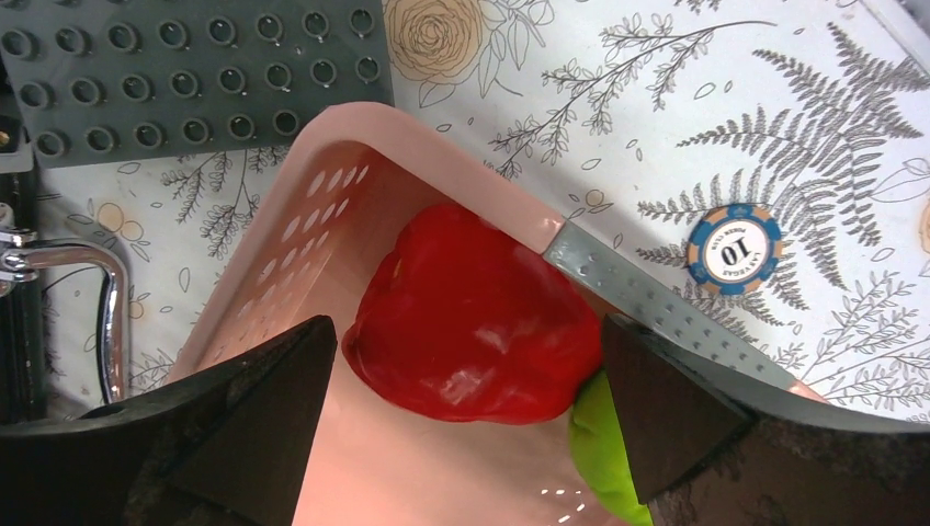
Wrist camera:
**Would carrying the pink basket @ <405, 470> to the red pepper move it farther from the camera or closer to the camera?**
Closer.

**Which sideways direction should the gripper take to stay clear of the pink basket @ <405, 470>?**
Right.

